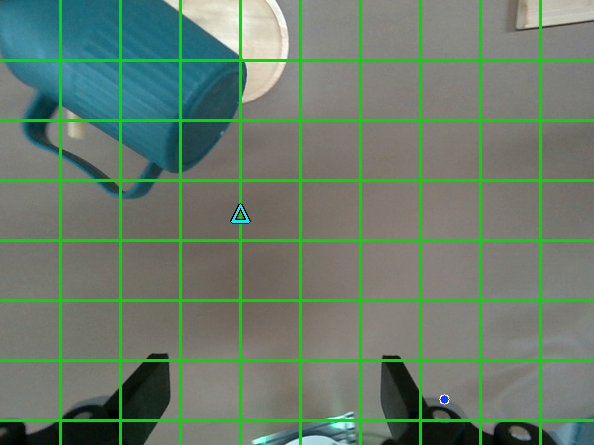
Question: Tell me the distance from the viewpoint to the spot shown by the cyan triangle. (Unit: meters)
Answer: 0.490

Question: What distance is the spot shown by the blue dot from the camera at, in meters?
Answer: 0.730

